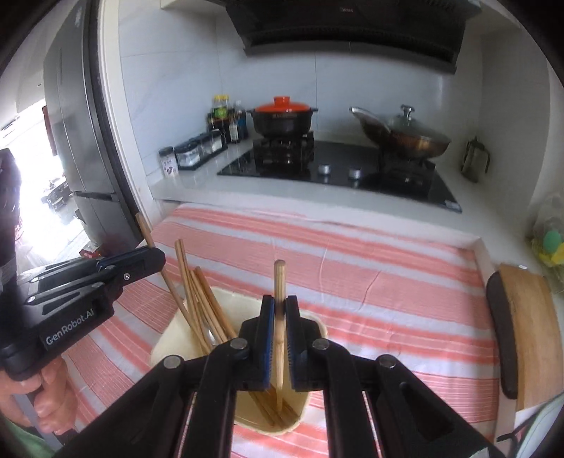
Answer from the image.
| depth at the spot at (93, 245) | 134.4 cm |
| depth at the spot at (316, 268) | 41.4 cm |
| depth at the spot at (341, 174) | 59.0 cm |
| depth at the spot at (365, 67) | 62.3 cm |
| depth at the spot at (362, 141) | 84.9 cm |
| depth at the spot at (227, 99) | 85.5 cm |
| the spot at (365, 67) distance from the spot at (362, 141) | 35.2 cm |
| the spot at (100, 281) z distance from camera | 10.5 cm |
